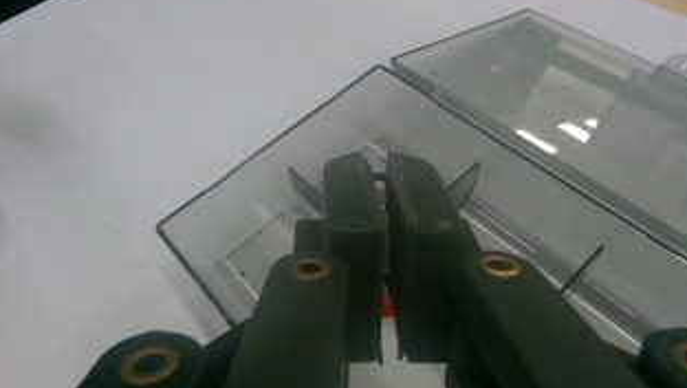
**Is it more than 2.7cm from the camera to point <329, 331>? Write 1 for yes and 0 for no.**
1

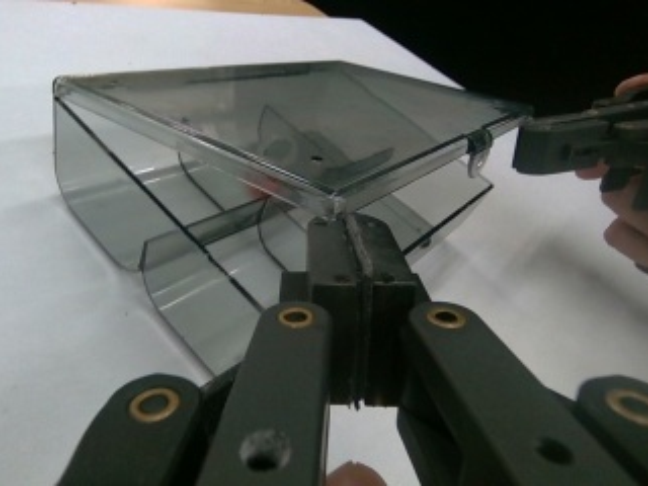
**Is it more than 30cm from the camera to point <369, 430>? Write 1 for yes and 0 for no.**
0

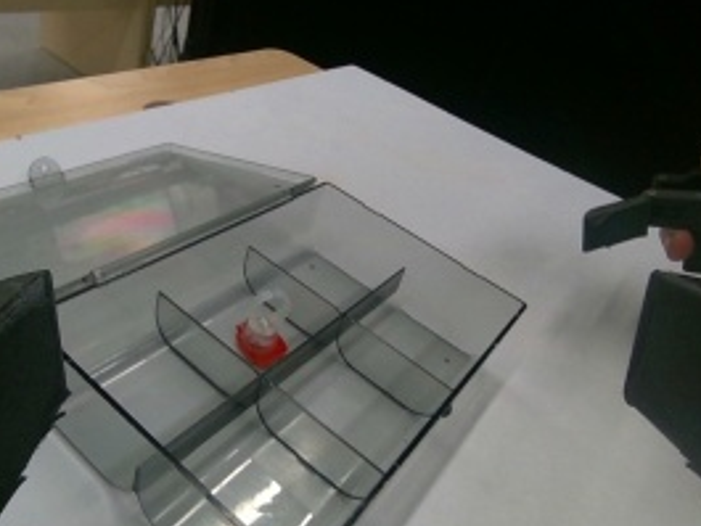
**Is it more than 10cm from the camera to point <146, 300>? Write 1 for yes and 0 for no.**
1

